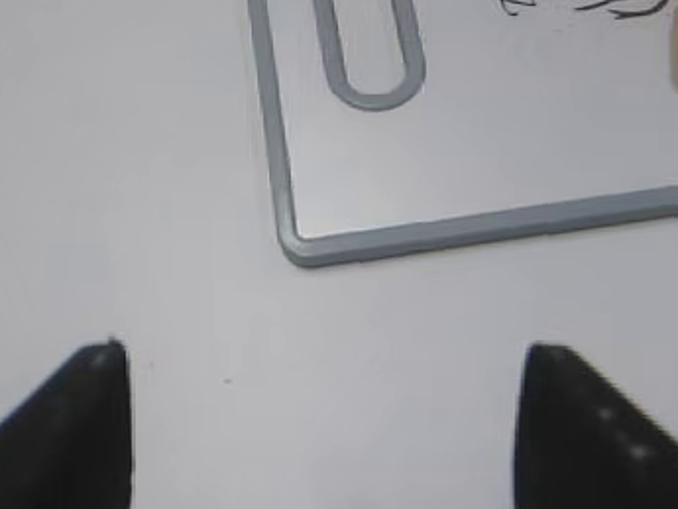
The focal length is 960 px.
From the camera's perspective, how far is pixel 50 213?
0.373m

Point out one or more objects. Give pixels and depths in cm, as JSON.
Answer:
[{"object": "board", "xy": [454, 160], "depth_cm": 36.5}]

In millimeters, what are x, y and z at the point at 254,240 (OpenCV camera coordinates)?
(-32, -5, 365)

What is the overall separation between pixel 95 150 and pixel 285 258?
9.1cm

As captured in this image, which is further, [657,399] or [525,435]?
[657,399]

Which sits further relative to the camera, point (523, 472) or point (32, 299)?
point (32, 299)

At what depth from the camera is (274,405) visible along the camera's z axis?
34.5 centimetres

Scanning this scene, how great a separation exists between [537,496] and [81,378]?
5.2 cm

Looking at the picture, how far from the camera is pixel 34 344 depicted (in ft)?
1.170

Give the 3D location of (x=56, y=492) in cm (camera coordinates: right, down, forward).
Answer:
(-2.7, 2.2, 9.3)

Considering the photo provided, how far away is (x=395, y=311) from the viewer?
0.354 metres

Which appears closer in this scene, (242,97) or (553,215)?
(553,215)

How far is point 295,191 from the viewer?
36.4cm

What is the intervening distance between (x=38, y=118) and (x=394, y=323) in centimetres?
16.7

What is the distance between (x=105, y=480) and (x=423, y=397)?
0.243 meters

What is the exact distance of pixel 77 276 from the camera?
364 millimetres

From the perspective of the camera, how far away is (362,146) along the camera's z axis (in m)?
0.369

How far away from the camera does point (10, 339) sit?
357 mm
